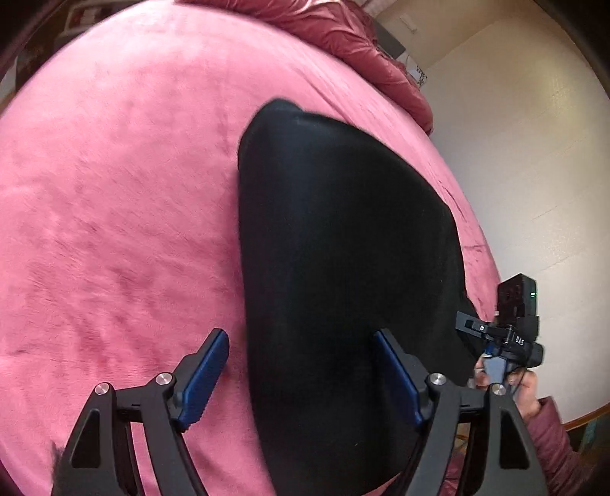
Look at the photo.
(1) How far off is the black pants @ (343,267) from whoever took this picture? A rough figure will do. Answer in a sentence.
Solution: The camera sees the black pants @ (343,267) at a depth of 128 mm.
(2) Is the pink bed @ (114,210) less than 50 mm out from the lens? Yes or no?
Solution: No
(3) nearer the camera? the spot at pixel (152,312) or the spot at pixel (199,100)
Answer in a sentence.
Solution: Of the spot at pixel (199,100) and the spot at pixel (152,312), the one nearer the lens is the spot at pixel (152,312).
(4) Compare the spot at pixel (234,420) with the spot at pixel (196,144): which one is closer to the camera? Answer in a sentence.
Solution: For the spot at pixel (234,420) versus the spot at pixel (196,144), closer to the camera is the spot at pixel (234,420).
(5) does the spot at pixel (339,262) sit closer to the lens than the spot at pixel (449,119) does
Yes or no?
Solution: Yes
(6) Are the camera and the spot at pixel (259,296) more than 50 mm apart? Yes or no?
Solution: Yes
(7) Between the pink bed @ (114,210) and the black pants @ (343,267), what's the distance? A rough figure will do. Answer in a sentence.
Solution: The distance of the pink bed @ (114,210) from the black pants @ (343,267) is about 140 mm.
(8) How far is the spot at pixel (234,420) to the spot at pixel (259,296)? A rough figure will do. Answer in a sentence.
Solution: The direct distance between the spot at pixel (234,420) and the spot at pixel (259,296) works out to 71 mm.
